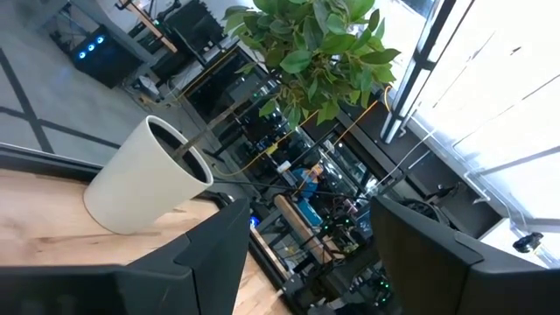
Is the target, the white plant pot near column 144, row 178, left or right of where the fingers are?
left
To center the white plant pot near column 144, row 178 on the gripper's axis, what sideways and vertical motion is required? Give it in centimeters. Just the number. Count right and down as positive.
[-19.1, 9.3]
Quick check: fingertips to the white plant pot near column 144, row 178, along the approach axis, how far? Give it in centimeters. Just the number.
24.1
